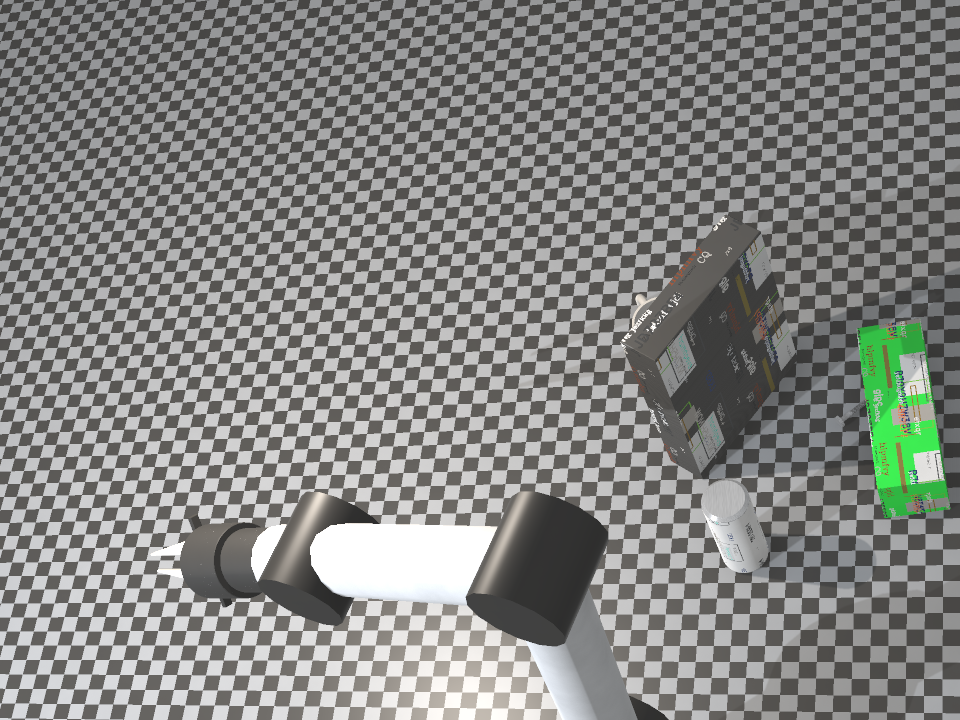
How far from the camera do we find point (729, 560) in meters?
2.214

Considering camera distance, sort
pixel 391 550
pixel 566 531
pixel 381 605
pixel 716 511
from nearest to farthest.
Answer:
1. pixel 566 531
2. pixel 391 550
3. pixel 716 511
4. pixel 381 605

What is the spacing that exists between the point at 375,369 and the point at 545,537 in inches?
38.22

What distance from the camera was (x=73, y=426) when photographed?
2627 mm

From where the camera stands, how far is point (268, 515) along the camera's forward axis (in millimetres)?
2462

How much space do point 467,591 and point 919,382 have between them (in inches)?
30.50

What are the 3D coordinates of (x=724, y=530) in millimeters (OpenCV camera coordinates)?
(265, 185, 2145)

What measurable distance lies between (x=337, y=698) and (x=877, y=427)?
0.694m

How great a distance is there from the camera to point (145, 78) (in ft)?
9.642

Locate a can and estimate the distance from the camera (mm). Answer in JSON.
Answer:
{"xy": [734, 525], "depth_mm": 2136}

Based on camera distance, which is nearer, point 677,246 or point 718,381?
point 718,381

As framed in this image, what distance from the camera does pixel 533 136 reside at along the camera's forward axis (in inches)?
104.89

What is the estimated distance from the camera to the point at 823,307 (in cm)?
239.1

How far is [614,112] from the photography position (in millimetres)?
2646

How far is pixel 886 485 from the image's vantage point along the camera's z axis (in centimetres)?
216.2

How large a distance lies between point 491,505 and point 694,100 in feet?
2.075

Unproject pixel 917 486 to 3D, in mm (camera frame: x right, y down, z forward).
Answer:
(478, 138, 2160)
